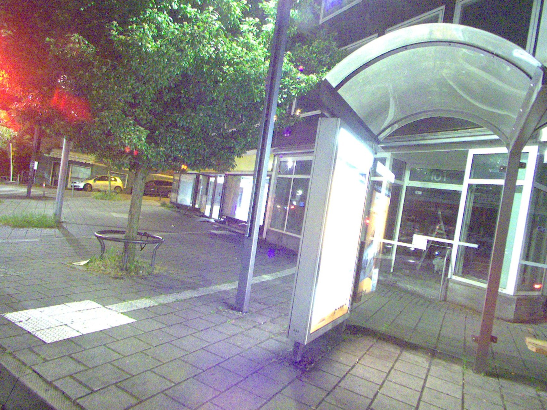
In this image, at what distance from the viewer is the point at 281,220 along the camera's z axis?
1265 cm

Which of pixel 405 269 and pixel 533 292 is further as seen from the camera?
pixel 405 269

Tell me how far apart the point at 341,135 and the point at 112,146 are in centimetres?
343

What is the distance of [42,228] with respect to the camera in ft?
30.6

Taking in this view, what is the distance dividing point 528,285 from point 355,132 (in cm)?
575

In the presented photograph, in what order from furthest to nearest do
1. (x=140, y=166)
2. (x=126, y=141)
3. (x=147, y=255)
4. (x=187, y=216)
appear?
(x=187, y=216)
(x=147, y=255)
(x=140, y=166)
(x=126, y=141)

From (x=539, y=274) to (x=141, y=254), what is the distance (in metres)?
7.91

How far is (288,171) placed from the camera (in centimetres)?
1275

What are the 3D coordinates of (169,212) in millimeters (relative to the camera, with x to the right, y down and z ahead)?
(-5952, 434, 19113)

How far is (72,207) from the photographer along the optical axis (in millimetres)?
15507

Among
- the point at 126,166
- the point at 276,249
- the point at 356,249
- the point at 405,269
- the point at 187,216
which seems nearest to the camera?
the point at 356,249

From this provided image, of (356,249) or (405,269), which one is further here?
(405,269)

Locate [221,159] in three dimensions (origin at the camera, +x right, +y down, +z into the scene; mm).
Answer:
(-990, -836, 6450)

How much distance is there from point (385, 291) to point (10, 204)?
48.6ft

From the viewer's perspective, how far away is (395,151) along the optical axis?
822 cm

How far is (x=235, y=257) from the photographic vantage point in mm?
8592

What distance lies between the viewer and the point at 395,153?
829 centimetres

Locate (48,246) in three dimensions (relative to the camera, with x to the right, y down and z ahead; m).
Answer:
(-4.85, 0.87, 7.18)

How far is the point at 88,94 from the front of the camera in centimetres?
448

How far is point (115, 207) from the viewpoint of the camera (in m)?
18.3

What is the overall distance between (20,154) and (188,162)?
27.4 meters

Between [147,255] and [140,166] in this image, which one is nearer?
[140,166]

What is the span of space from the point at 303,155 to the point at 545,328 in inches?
295
